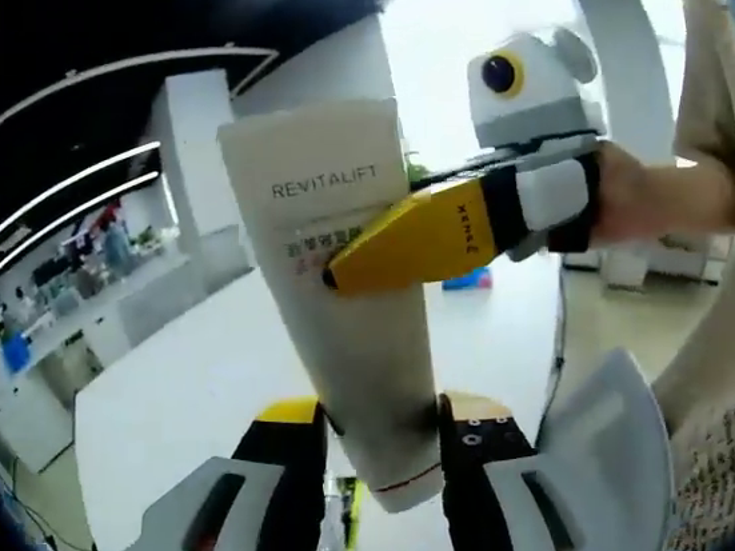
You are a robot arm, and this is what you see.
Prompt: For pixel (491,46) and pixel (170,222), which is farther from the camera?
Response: pixel (170,222)

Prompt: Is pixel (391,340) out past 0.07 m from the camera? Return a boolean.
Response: true

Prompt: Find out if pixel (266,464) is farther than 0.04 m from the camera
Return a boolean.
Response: true

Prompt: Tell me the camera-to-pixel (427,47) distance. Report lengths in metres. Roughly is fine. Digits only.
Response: 1.7

